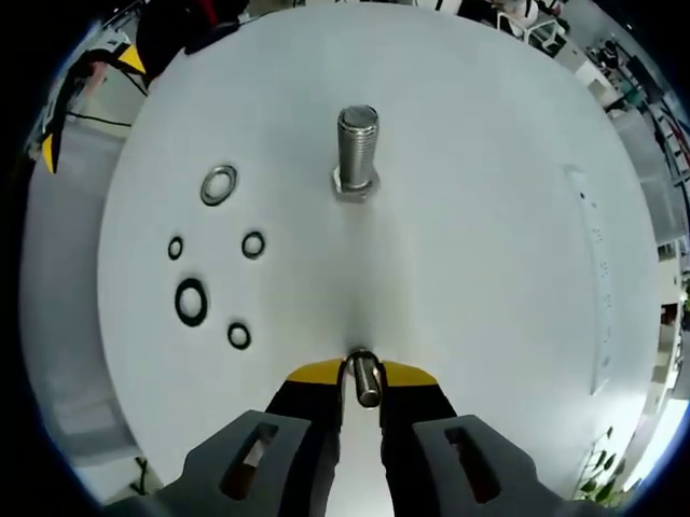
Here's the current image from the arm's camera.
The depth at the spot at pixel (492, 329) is 13.9 centimeters.
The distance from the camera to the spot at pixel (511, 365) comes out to 13.5 centimeters.
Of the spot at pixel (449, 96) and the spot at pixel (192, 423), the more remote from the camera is the spot at pixel (449, 96).
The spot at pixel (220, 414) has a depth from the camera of 12.5 centimeters.
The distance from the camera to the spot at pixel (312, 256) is 14.3 centimeters.
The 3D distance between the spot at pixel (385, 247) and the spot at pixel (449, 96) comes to 17.6 centimeters.
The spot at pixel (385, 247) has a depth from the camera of 14.5 centimeters.
